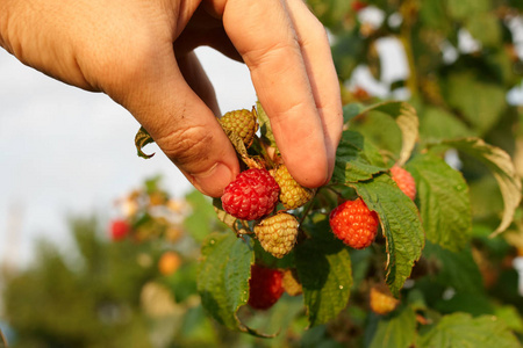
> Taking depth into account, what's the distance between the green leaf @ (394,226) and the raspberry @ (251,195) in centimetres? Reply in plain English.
The Euclidean distance from the green leaf @ (394,226) to the raspberry @ (251,195) measures 5.3 cm.
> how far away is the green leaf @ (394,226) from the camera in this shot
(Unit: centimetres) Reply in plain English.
The green leaf @ (394,226) sits 27.4 cm from the camera.
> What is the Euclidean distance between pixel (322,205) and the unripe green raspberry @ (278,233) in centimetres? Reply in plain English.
Between pixel (322,205) and the unripe green raspberry @ (278,233), the distance is 6.0 cm.
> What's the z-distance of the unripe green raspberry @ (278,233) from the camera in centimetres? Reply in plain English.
Measured from the camera, the unripe green raspberry @ (278,233) is 27.3 cm away.
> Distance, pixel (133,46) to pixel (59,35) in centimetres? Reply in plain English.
Taking depth into account, pixel (133,46) and pixel (59,35) are 2.8 cm apart.
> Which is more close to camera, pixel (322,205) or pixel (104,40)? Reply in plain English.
In the depth comparison of pixel (322,205) and pixel (104,40), the closer one is pixel (104,40).
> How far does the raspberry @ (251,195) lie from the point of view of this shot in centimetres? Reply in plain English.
The raspberry @ (251,195) appears at a camera distance of 27.1 cm.
